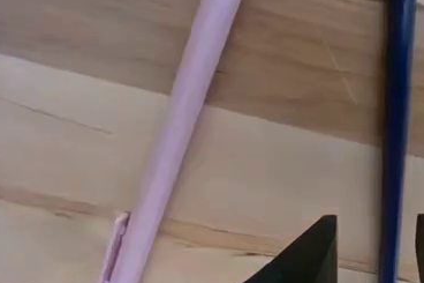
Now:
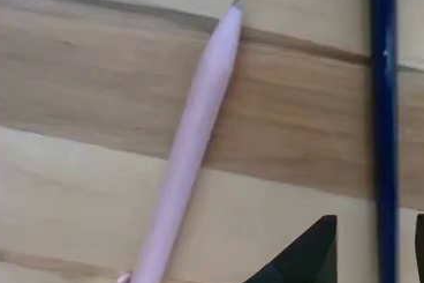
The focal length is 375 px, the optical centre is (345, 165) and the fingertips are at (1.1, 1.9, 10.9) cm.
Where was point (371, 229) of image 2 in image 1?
[376, 175]
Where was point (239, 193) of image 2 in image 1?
[241, 134]
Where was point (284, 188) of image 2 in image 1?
[287, 131]
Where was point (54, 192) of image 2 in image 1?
[50, 127]
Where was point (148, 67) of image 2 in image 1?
out of view
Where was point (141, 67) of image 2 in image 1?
out of view
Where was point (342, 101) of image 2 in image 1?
[354, 39]
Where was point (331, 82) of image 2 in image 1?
[343, 18]
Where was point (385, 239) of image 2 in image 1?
[389, 188]
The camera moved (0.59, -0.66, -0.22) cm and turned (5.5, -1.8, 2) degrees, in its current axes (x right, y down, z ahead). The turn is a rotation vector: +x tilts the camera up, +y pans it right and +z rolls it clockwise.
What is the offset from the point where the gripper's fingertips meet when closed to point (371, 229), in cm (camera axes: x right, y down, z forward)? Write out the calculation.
In image 1: (376, 175)
Lens distortion: small
Without the rotation = (376, 175) rotated by (-5.5, 1.8, -2) degrees = (389, 210)
Disparity in y = 210 - 229 = -19 px
Pixels from centre = 210 - 165 = 45 px
Depth = (focal length × move down - pixels from centre × move ahead) / disparity = (375 × (-0.66) - 45 × (-0.22)) / (-19) = (-247.5 - (-9.9)) / (-19) = -237.6 / (-19) = 12.5 cm
Right of the camera = (x - centre x) × depth / focal length = (371 - 345) × 12.5 / 375 = 0.9 cm
Down from the camera = (y - centre y) × depth / focal length = (229 - 165) × 12.5 / 375 = 2.1 cm
From the fingertips = (right, down, depth) - fingertips = (0.9, 2.1, 12.5) - (1.1, 1.9, 10.9) = (-0.2, 0.2, 1.6) cm
Between the fingers? maybe
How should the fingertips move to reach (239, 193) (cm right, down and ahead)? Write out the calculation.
In image 1: (241, 134)
Lens distortion: small
Without the rotation = (241, 134) rotated by (-5.5, 1.8, -2) degrees = (253, 174)
Disparity in y = 174 - 193 = -19 px
Pixels from centre = 174 - 165 = 9 px
Depth = (focal length × move down - pixels from centre × move ahead) / disparity = (375 × (-0.66) - 9 × (-0.22)) / (-19) = (-247.5 - (-1.98)) / (-19) = -245.52 / (-19) = 12.9 cm
Right of the camera = (x - centre x) × depth / focal length = (239 - 345) × 12.9 / 375 = -3.6 cm
Down from the camera = (y - centre y) × depth / focal length = (193 - 165) × 12.9 / 375 = 1.0 cm
From the fingertips = (right, down, depth) - fingertips = (-3.6, 1.0, 12.9) - (1.1, 1.9, 10.9) = (-4.7, -0.9, 2.0) cm
Between the fingers? no
